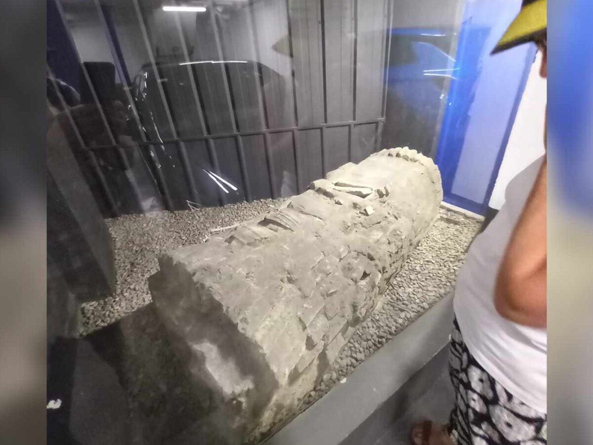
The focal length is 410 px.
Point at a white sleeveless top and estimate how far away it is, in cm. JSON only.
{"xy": [481, 315], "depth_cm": 103.7}
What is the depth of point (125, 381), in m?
1.316
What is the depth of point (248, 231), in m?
1.326
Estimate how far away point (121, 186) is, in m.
1.108
